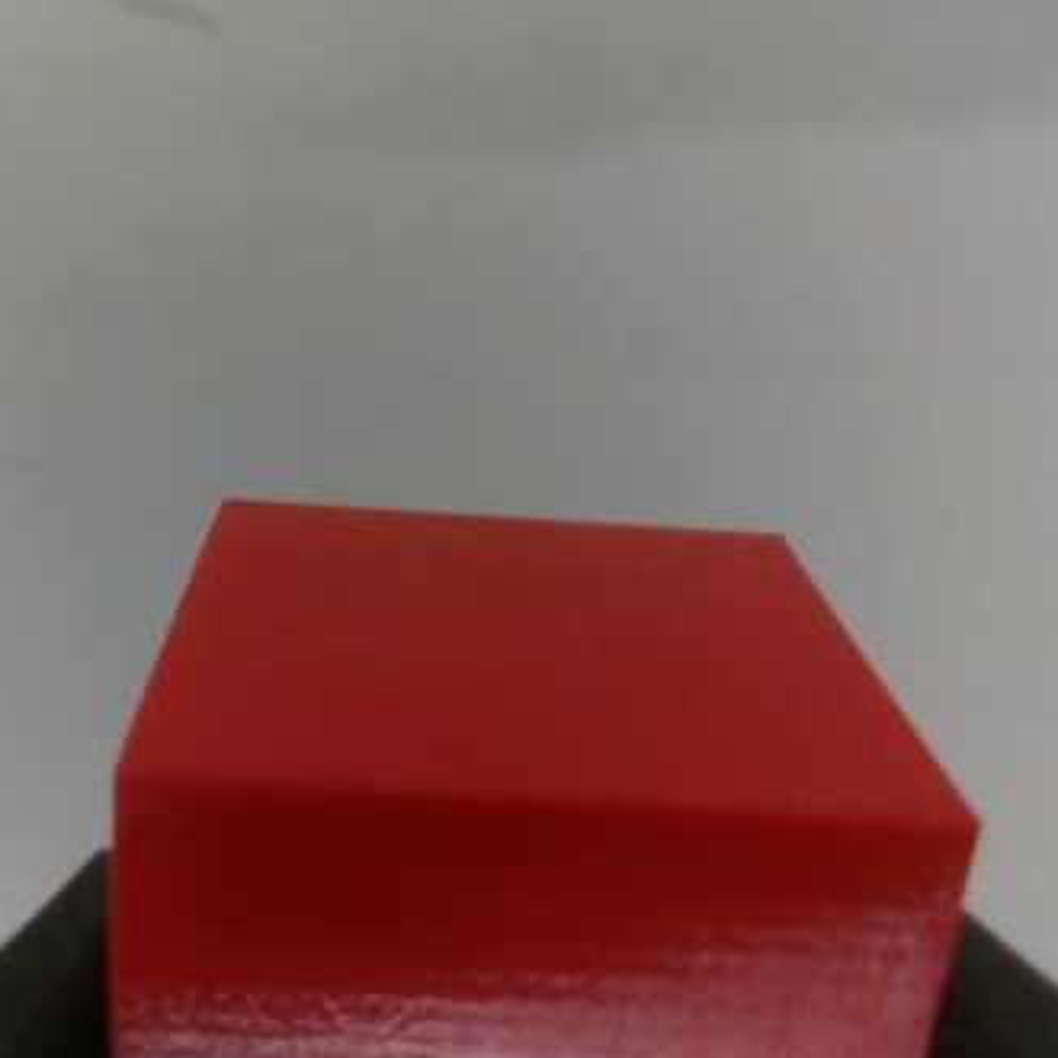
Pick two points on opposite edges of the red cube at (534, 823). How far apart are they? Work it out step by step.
Physical size ≈ 4.9 cm
Endpoints: (117, 823), (973, 823)
Apparent size = 973 − 117 = 856 px
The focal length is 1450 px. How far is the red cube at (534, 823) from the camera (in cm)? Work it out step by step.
Distance = focal length × physical size ÷ apparent size = 1450 × 4.9 ÷ 856 = 8.3 cm
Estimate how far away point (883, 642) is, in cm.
22.2
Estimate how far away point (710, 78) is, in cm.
20.0
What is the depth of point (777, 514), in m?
0.22
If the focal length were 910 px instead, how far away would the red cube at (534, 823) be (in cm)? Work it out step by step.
Distance = focal length × physical size ÷ apparent size = 910 × 4.9 ÷ 856 = 5.2 cm
